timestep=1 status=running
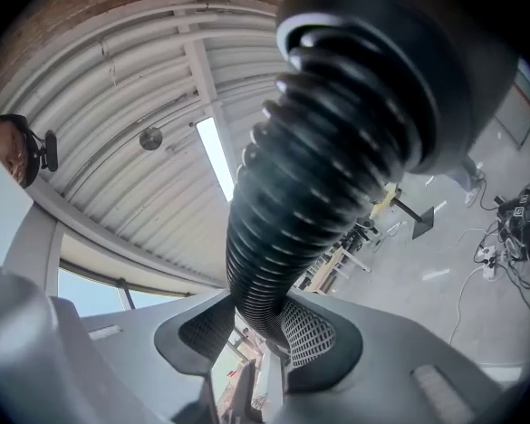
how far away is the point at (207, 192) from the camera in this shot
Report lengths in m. about 2.02 metres
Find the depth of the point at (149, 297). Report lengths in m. about 1.43 metres
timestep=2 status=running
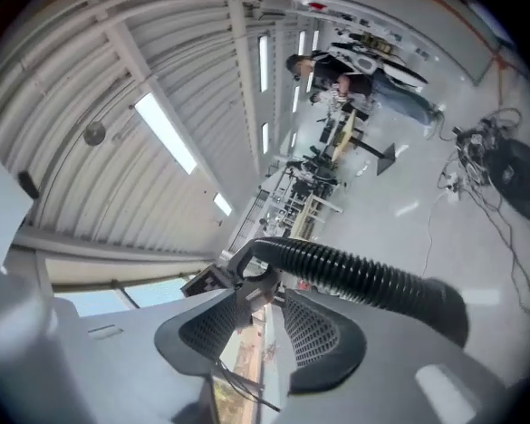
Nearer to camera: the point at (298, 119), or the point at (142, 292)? the point at (142, 292)
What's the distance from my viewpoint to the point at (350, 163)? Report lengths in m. about 3.16 metres
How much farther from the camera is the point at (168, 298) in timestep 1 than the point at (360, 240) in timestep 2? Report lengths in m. 0.26 metres
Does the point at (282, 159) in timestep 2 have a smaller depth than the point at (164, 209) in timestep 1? no
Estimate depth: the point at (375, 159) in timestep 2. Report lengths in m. about 1.91 metres
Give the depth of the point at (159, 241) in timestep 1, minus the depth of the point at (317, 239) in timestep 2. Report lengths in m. -1.71 metres
